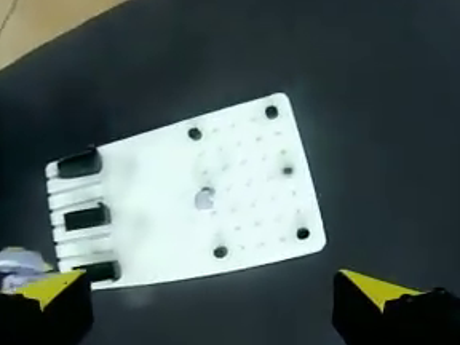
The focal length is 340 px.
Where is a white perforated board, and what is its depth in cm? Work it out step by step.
Location: (173, 229)
Edge pixels: (160, 129), (200, 275)
Size in pixels = √((200 − 160)² + (275 − 129)²) = 151 px
Real size ≈ 15.6 cm
Depth = focal length × real size / size in pixels = 340 × 15.6 / 151 = 35.1 cm
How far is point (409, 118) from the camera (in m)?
0.302
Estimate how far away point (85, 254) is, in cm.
34.9
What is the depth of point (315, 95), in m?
0.327
